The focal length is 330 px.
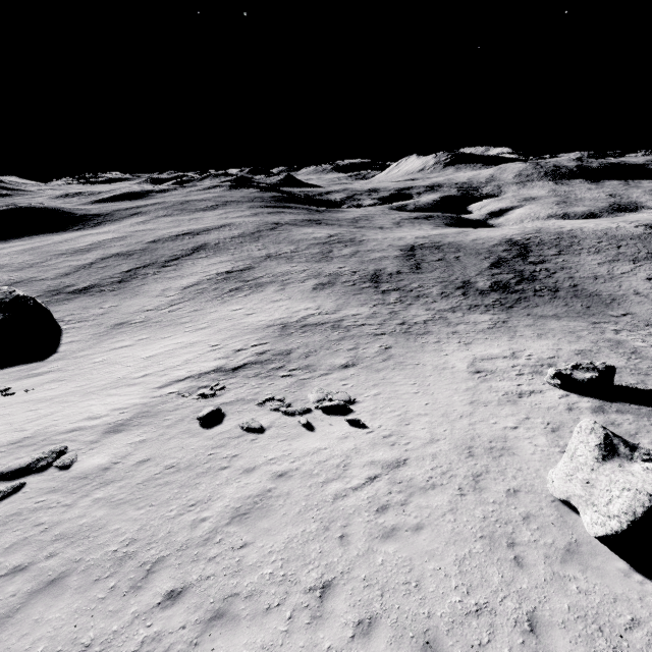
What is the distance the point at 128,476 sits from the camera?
11086 mm

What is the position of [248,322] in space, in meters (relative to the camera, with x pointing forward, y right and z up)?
(31.12, -7.44, 0.34)

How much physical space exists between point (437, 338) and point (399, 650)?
22313 millimetres

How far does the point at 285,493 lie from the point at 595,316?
126 feet

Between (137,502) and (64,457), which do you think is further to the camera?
(64,457)

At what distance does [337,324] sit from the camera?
29109 millimetres

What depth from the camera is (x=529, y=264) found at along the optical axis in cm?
4875

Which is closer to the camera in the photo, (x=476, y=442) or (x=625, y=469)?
(x=625, y=469)

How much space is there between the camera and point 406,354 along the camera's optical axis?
75.6ft

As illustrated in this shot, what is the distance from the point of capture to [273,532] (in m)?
8.58

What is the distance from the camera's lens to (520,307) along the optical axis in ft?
118

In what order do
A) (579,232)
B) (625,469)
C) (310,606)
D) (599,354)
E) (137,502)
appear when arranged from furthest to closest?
(579,232) → (599,354) → (137,502) → (625,469) → (310,606)

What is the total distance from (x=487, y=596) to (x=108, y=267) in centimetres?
7288

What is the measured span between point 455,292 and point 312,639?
38.6 m

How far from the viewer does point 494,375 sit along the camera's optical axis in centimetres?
1961

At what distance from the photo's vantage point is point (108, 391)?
18859 mm

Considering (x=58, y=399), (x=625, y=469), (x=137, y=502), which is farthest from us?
(x=58, y=399)

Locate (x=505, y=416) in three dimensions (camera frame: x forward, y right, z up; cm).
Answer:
(1451, 800, -401)

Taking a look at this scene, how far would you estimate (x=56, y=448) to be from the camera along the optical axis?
1255 cm

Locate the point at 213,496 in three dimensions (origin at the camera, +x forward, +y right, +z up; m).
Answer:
(9.95, -3.44, -5.21)

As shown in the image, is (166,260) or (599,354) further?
(166,260)

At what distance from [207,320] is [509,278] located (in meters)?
38.9

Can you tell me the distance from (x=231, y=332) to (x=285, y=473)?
19.5 metres
